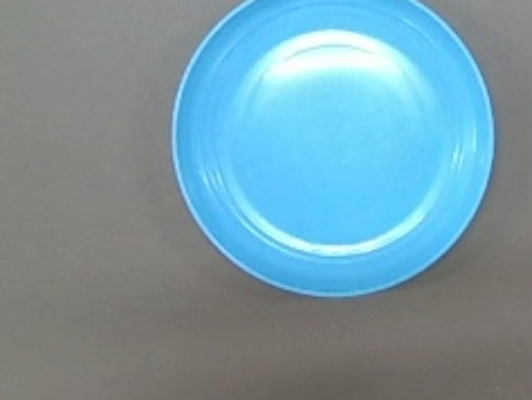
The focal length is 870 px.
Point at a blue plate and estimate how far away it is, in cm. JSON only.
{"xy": [331, 111], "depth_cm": 55.1}
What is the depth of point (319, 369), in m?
0.575
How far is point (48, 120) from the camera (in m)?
0.549
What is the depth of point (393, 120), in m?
0.553
